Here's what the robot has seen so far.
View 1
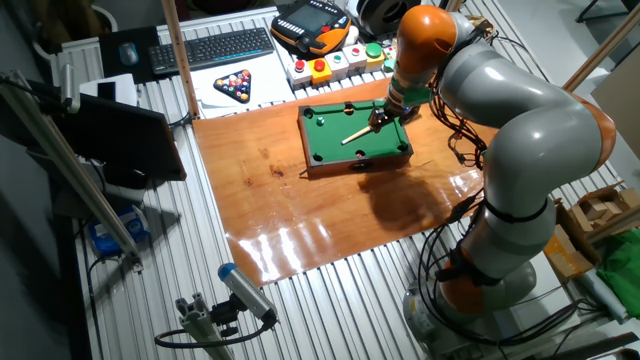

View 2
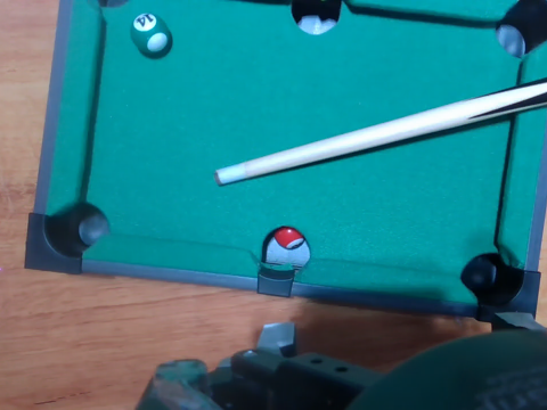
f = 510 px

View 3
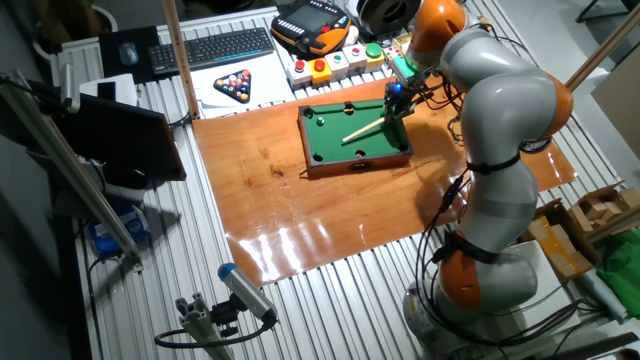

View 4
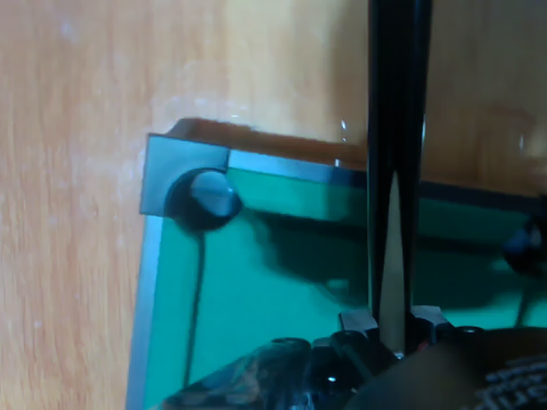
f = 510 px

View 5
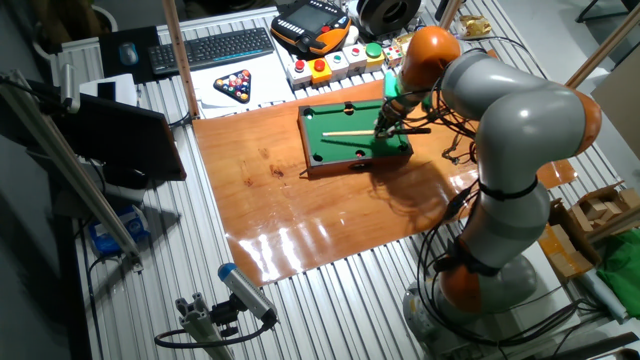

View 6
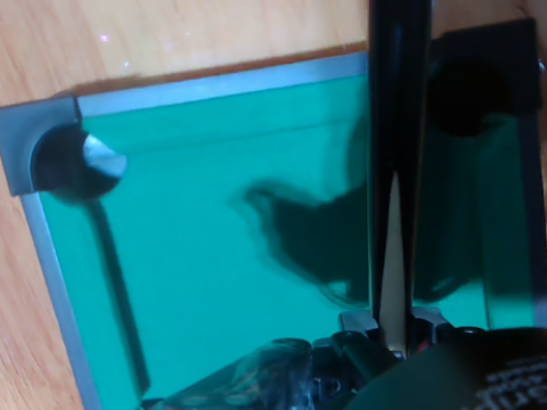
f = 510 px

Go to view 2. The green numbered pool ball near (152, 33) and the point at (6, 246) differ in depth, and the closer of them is the green numbered pool ball near (152, 33).
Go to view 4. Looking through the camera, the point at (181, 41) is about 297 millimeters away.
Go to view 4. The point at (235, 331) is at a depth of 298 millimeters.
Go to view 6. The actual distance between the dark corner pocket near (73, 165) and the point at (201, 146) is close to 58 millimeters.
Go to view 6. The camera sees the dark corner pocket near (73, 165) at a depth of 243 millimeters.
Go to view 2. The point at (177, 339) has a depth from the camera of 432 millimeters.
